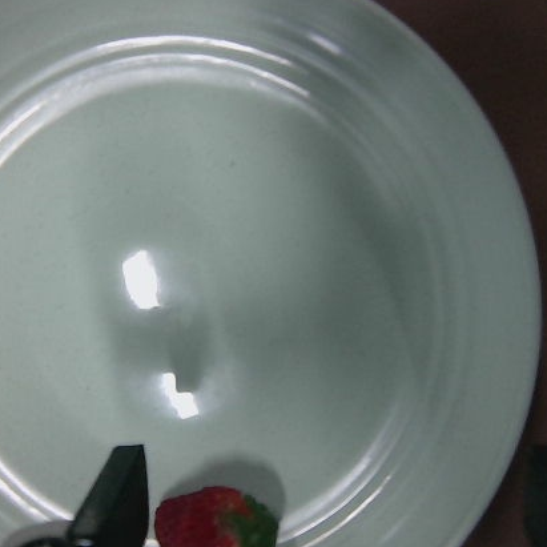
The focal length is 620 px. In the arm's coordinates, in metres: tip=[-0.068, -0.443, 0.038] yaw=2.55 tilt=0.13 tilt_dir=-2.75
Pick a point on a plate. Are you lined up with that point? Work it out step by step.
Plate: pixel (175, 201)
Going straight down, the gripper lands at: (305, 448)
Error right in the picture ~ -0.038 m
Error up in the picture ~ 0.076 m
Picture right, in the arm's axes = (cos(yaw), sin(yaw)) = (cos(2.55), sin(2.55)) = (-0.830, 0.558)
Picture up, in the arm's axes = (-sin(yaw), cos(yaw)) = (-0.558, -0.830)
Move = error right * picture right + error up * picture up = -0.038 * (-0.830, 0.558) + 0.076 * (-0.558, -0.830) = (-0.011, -0.084) m
New position = tip + move = (-0.068, -0.443) + (-0.011, -0.084) = (-0.079, -0.527) m
Length of the move = sqrt((-0.011)**2 + (-0.084)**2) = 0.085 m
Lined up (within 0.02 m)? 0.085 >= 0.02, so no
